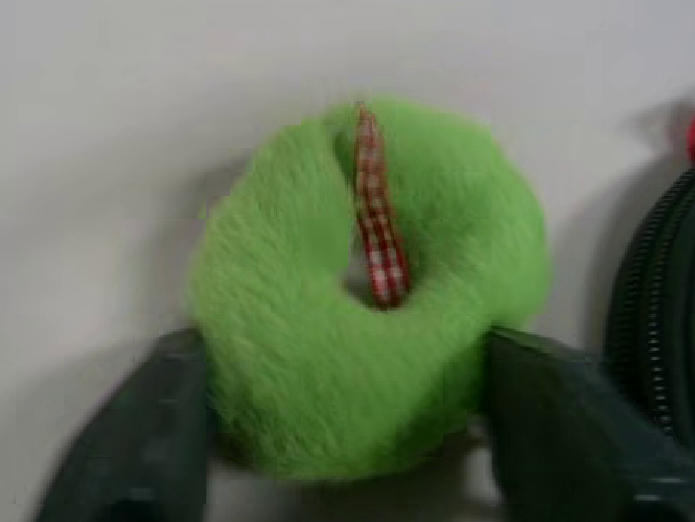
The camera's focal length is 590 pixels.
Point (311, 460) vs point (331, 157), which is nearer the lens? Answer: point (311, 460)
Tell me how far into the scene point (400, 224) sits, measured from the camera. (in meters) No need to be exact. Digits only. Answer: 0.11
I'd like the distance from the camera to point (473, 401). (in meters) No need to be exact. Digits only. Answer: 0.10
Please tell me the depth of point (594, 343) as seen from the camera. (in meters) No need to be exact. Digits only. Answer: 0.12
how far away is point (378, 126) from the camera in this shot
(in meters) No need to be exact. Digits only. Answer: 0.11
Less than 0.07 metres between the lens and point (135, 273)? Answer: no
